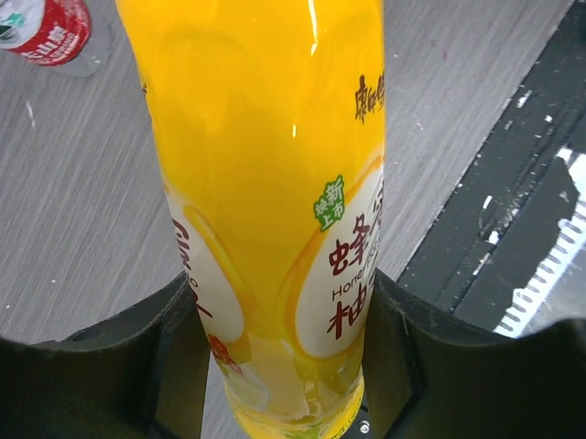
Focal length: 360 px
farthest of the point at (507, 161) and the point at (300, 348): the point at (507, 161)
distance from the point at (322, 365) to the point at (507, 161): 298 millimetres
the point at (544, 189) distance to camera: 319 millimetres
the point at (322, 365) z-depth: 102 millimetres
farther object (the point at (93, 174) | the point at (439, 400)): the point at (93, 174)
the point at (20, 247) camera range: 344 millimetres
